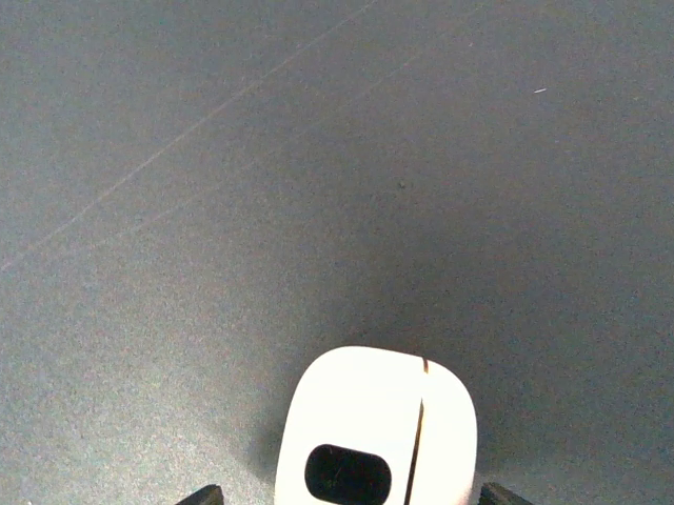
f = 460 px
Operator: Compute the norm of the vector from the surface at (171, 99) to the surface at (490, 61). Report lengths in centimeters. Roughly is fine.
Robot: 9 centimeters
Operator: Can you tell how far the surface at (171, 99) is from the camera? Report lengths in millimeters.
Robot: 134 millimeters
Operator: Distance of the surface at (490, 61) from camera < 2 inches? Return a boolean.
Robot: false
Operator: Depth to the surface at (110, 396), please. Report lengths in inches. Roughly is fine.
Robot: 5 inches
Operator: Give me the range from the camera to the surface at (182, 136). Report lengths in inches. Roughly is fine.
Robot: 5 inches
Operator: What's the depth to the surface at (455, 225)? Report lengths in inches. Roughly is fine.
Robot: 5 inches
